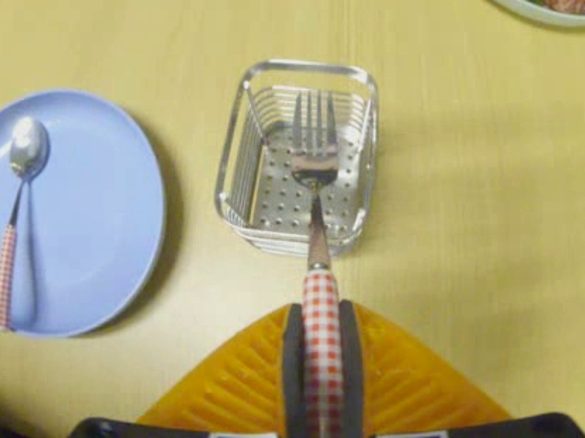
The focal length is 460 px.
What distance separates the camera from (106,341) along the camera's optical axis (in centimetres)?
30.7

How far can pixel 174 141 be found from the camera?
1.133ft

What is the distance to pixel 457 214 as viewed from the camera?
31.2cm

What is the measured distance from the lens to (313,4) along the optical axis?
36.3 centimetres

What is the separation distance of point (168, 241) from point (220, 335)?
0.278 ft

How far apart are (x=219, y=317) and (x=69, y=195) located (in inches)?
6.16

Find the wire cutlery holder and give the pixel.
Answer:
(257, 195)

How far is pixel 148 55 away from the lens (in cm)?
36.5

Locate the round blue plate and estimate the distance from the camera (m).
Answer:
(92, 210), 0.329 m

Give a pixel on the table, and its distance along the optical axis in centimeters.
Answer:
(542, 195), 30.8 centimeters

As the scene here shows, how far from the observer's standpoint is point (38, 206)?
1.088ft

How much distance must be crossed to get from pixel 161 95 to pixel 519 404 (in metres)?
0.386

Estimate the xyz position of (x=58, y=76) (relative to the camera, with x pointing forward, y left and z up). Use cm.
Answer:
(36.8, 21.9, 13.8)

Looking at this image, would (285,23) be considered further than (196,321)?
Yes

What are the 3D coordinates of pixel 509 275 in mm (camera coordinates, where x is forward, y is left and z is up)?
(298, -149, -51)

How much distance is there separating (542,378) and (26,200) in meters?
0.416

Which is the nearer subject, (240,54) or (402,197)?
(402,197)

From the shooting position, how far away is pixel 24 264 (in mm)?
319

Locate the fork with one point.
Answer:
[315, 168]

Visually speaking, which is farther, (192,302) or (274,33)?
(274,33)

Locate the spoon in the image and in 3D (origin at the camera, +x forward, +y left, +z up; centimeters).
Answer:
(19,210), at (33.0, 22.1, -0.3)

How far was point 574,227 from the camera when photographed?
0.300 metres
